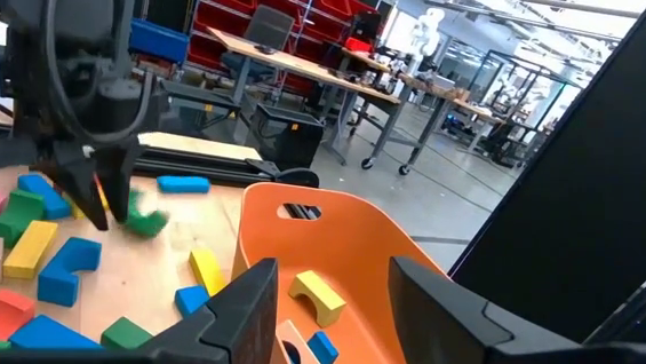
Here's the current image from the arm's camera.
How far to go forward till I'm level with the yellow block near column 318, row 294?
Roughly 0.253 m ahead of the tips.
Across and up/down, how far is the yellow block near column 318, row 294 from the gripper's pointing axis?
Go 0.013 m to the right and 0.177 m down.
